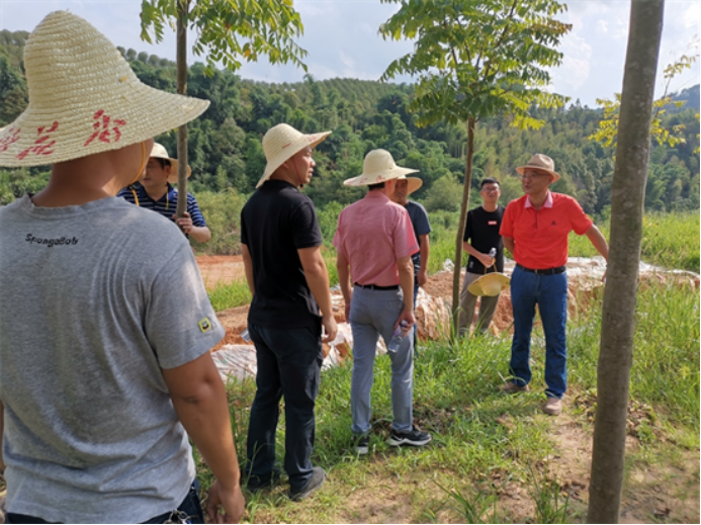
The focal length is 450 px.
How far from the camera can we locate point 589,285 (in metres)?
6.27

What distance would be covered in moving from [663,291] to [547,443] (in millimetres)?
1146

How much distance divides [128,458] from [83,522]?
155mm

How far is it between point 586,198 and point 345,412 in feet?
115

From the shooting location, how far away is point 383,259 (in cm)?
292

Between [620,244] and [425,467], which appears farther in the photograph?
[425,467]

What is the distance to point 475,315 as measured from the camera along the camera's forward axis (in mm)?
6160

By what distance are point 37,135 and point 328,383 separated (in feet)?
10.5

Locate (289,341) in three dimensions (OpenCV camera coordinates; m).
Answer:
(-0.32, 0.42, 2.38)

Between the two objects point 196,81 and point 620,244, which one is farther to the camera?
point 196,81

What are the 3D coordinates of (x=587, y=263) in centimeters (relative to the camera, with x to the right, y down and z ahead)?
(482, 2, 918)

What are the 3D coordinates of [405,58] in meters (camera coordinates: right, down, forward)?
(0.50, -1.88, 4.14)

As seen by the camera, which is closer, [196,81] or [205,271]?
[205,271]

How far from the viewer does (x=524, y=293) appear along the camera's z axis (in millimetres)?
3490

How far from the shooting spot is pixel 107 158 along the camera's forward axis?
1.12m

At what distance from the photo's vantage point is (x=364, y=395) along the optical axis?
3043 millimetres

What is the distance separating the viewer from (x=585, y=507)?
4.34ft

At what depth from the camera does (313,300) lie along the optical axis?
8.04 ft

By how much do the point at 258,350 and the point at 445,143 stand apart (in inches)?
2044

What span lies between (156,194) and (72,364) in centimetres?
236

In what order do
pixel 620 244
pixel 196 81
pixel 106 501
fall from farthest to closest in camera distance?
1. pixel 196 81
2. pixel 620 244
3. pixel 106 501

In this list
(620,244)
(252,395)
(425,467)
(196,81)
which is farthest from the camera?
(196,81)

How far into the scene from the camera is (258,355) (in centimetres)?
258
